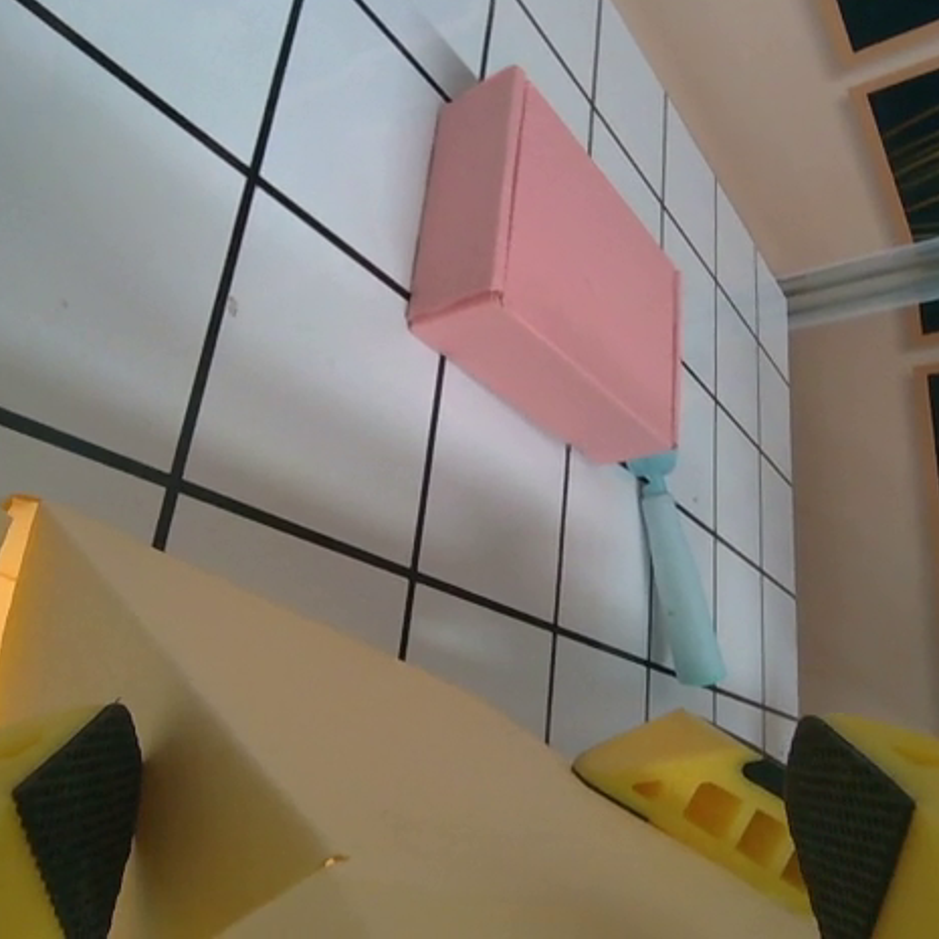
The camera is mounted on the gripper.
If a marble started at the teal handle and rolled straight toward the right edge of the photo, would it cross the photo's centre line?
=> No
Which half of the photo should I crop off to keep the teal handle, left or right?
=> Left
